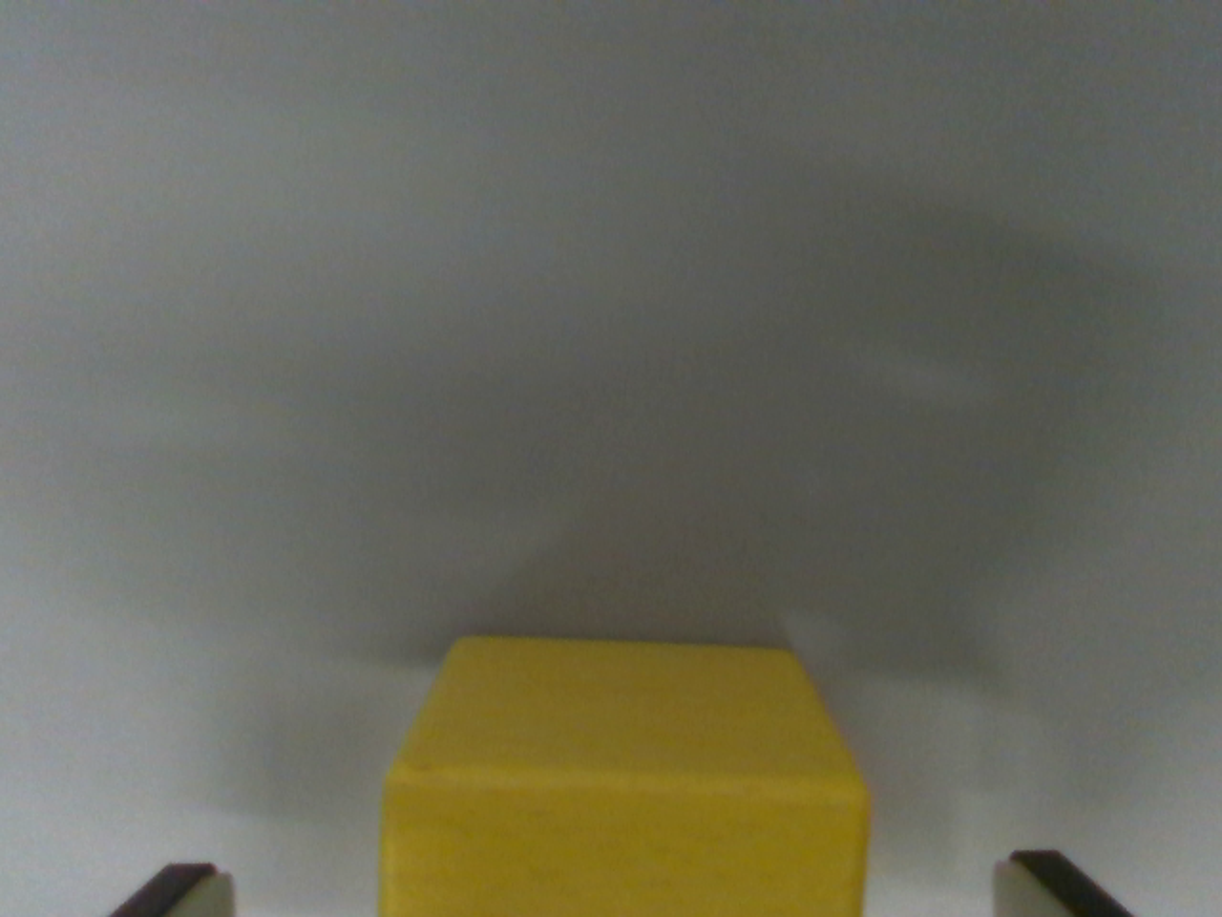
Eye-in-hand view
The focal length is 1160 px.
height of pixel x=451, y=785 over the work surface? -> 1.6 inches
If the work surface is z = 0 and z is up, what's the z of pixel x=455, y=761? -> 1.5 inches
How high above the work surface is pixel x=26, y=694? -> 0.0 inches
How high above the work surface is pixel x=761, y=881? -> 1.6 inches
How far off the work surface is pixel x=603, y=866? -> 1.6 inches
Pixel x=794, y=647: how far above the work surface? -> 0.0 inches
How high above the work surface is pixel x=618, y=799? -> 1.6 inches
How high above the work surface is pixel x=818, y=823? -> 1.6 inches
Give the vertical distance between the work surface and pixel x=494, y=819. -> 1.6 inches
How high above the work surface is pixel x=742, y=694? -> 0.7 inches
